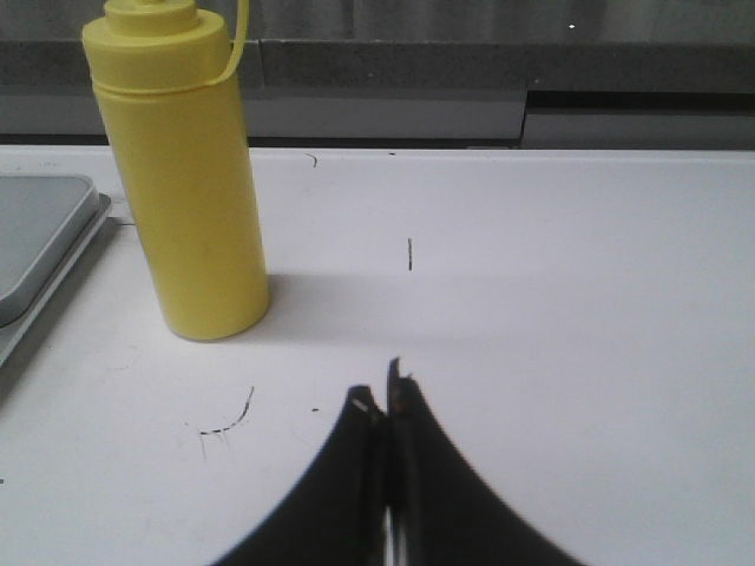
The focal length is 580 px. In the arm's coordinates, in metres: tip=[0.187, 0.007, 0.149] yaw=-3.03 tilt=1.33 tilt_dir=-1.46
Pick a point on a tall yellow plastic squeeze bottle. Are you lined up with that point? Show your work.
Tall yellow plastic squeeze bottle: at (183, 177)
Spot straight below the gripper: below the image
Offset right in the image ~ -0.090 m
Offset up in the image ~ 0.162 m
Image right, in the arm's axes = (cos(yaw), sin(yaw)) = (cos(-3.03), sin(-3.03)) = (-0.994, -0.111)
Image up, in the arm's axes = (-sin(yaw), cos(yaw)) = (0.111, -0.994)
Move = offset right * image right + offset up * image up = -0.090 * (-0.994, -0.111) + 0.162 * (0.111, -0.994) = (0.107, -0.151) m
Goal = tip + move = (0.187, 0.007) + (0.107, -0.151) = (0.294, -0.144) m
Distance to move = sqrt(0.107**2 + (-0.151)**2) = 0.185 m
Lined up (within 0.02 m)? 0.185 >= 0.02, so no
